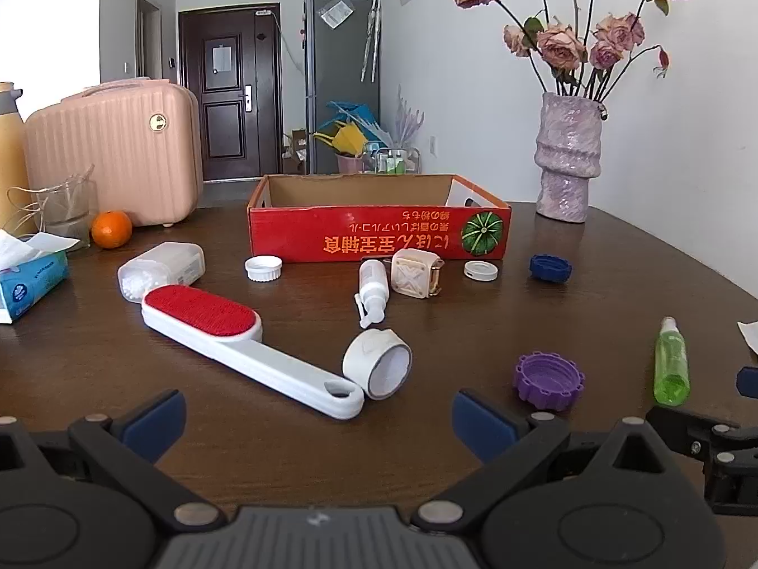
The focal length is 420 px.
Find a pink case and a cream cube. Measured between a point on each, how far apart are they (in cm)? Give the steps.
Pink case: pixel (117, 152), depth ≈ 57.6 cm
Cream cube: pixel (416, 281), depth ≈ 41.2 cm
Gap in the image plane ≈ 46.3 cm
Depth gap = 57.6 − 41.2 = 16.4 cm
Straight-line distance = √(gap in the image plane² + depth gap²) = √(46.3² + 16.4²) = 49.1 cm
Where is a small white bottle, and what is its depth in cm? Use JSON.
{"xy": [372, 289], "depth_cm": 38.5}
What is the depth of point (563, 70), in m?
0.555
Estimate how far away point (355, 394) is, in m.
0.261
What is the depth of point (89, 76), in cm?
223.2
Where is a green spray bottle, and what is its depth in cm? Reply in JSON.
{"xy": [671, 367], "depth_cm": 24.2}
